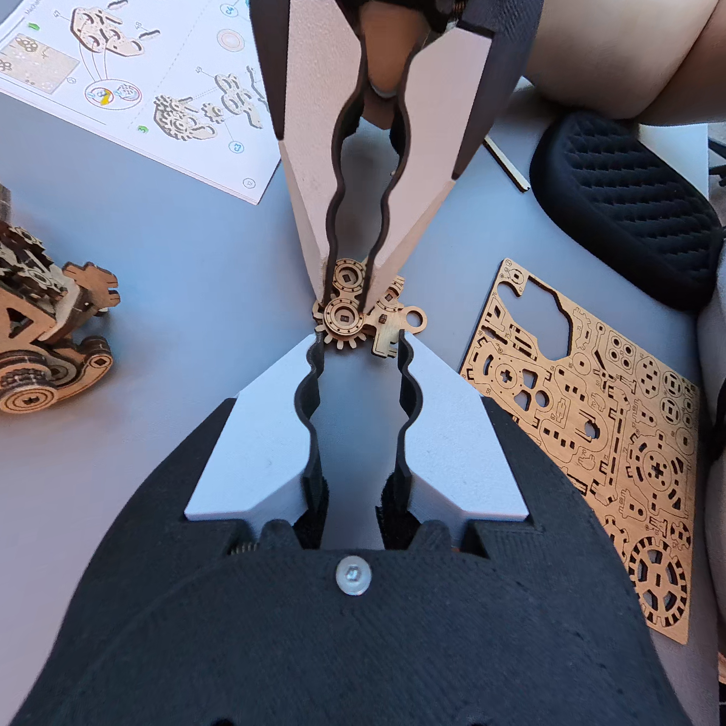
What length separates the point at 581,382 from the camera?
0.644 feet

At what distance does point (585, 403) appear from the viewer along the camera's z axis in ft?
0.632

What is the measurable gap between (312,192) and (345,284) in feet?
0.145

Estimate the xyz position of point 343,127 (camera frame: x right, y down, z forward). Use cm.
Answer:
(-0.7, -9.1, 11.8)

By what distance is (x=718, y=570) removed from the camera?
0.181 meters

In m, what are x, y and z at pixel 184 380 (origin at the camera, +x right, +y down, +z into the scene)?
(-0.079, 0.008, 0.134)

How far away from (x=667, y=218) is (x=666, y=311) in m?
0.076

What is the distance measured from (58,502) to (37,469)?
0.015m

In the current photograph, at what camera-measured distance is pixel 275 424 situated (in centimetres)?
8.5

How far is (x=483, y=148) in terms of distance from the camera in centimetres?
23.1

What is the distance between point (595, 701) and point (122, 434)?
0.153m

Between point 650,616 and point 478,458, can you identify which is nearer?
point 478,458

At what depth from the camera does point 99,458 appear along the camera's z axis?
119mm

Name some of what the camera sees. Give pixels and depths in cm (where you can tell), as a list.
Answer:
- plain grey bench (177, 243): 14.8 cm
- black mesh cushion (624, 212)
- printed instruction sheet (129, 90): 16.1 cm

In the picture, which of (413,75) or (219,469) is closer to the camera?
(219,469)

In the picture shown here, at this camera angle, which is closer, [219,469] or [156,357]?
[219,469]

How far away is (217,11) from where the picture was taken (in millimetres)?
184

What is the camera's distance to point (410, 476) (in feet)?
0.231
